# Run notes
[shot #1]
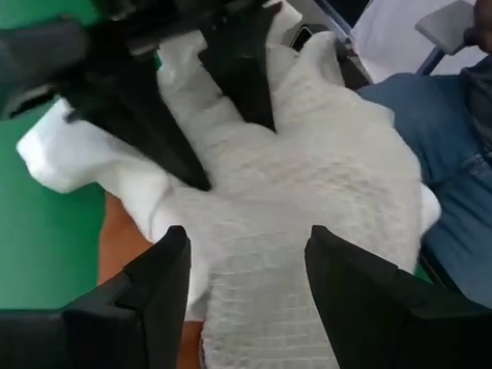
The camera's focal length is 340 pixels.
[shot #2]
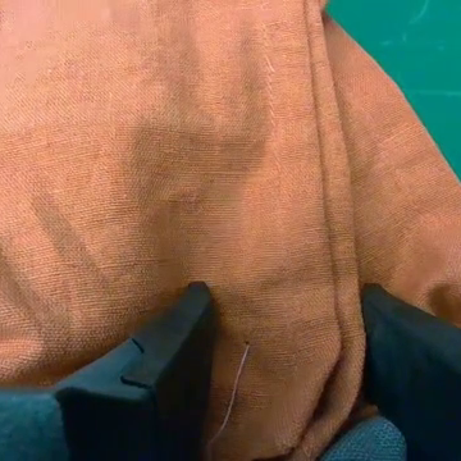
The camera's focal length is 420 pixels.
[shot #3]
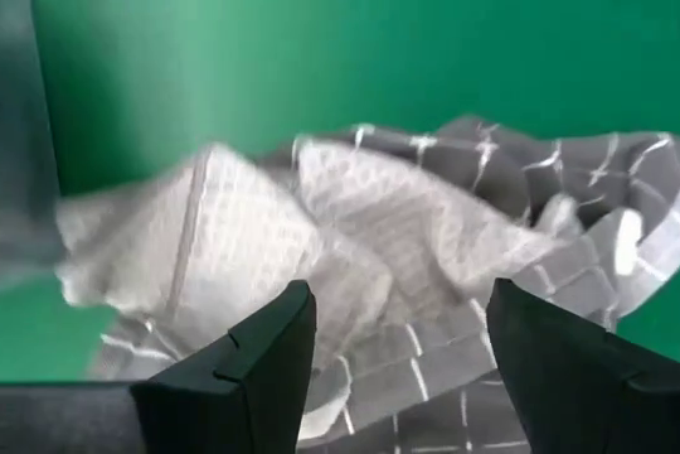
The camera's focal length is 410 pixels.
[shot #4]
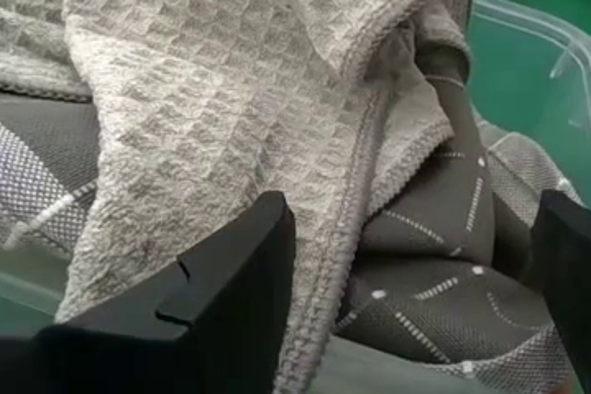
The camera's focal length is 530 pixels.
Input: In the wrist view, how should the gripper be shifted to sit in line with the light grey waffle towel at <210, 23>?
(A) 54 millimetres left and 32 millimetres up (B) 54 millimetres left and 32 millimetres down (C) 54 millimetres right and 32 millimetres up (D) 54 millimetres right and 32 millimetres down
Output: A
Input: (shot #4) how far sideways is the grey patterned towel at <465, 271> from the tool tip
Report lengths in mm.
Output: 17 millimetres right
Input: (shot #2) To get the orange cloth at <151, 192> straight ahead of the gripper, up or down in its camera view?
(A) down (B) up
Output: B
